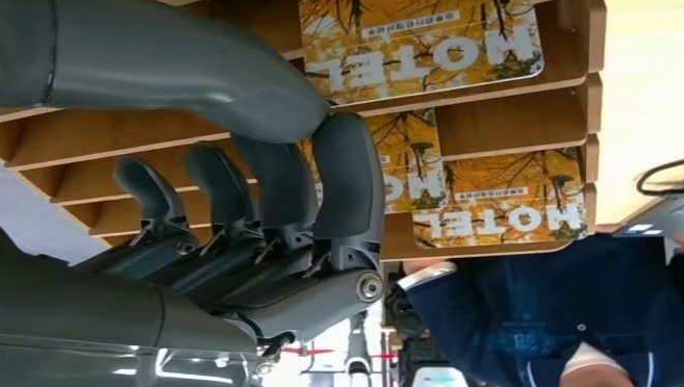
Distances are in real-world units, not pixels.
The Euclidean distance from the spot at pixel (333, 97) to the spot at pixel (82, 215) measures 6 inches.
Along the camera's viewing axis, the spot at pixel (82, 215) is 8 inches out.
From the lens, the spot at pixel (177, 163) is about 8 inches away.
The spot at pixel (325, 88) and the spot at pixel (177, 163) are 4 inches apart.
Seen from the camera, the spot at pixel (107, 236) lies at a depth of 8 inches.
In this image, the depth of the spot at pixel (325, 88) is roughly 5 inches.
